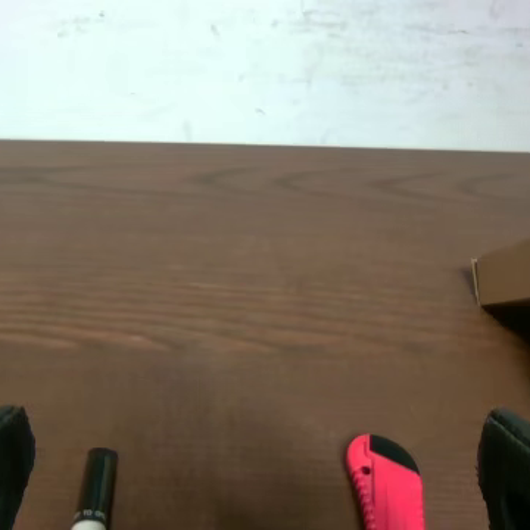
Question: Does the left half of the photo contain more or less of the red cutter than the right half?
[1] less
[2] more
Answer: [1] less

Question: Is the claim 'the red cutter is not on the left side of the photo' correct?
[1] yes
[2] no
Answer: [1] yes

